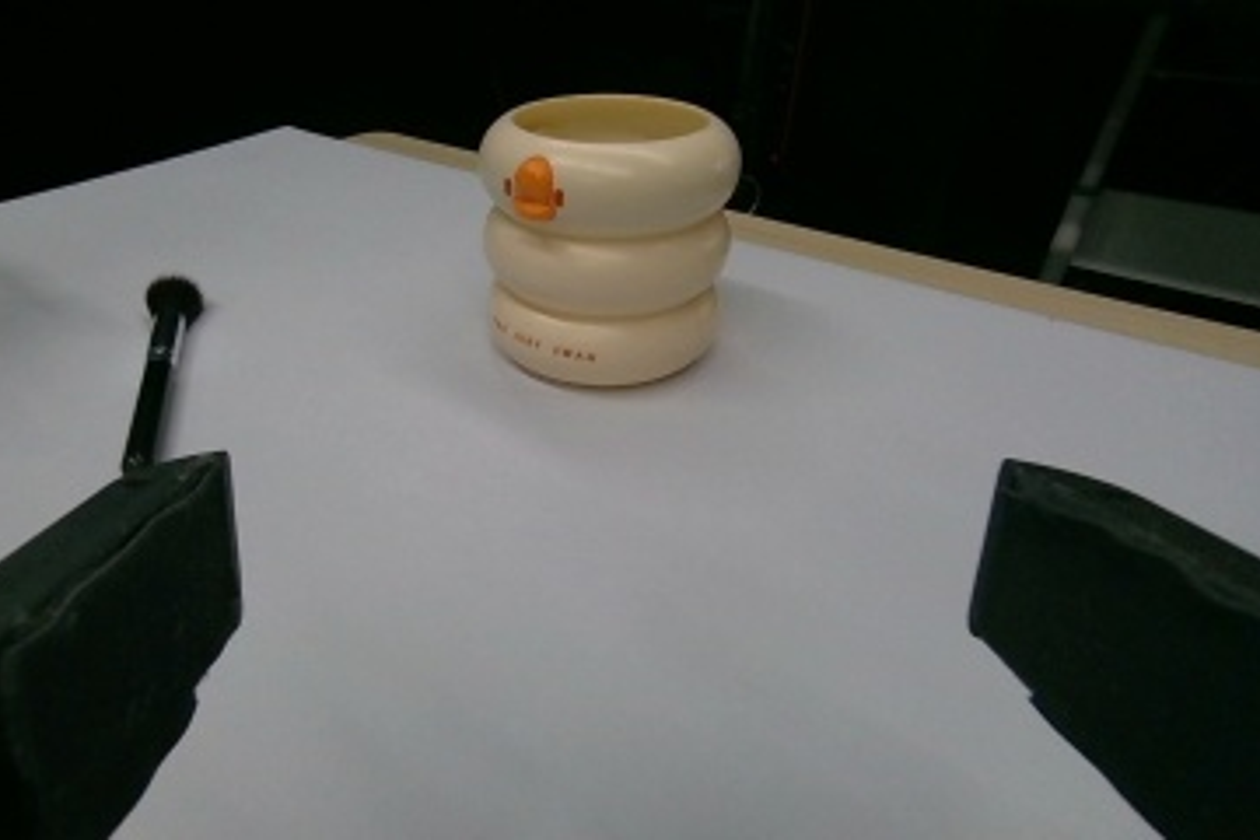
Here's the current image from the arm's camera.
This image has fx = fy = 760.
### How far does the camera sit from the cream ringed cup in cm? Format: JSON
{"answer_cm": 27.3}

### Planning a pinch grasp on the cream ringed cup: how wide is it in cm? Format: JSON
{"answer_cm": 9.7}

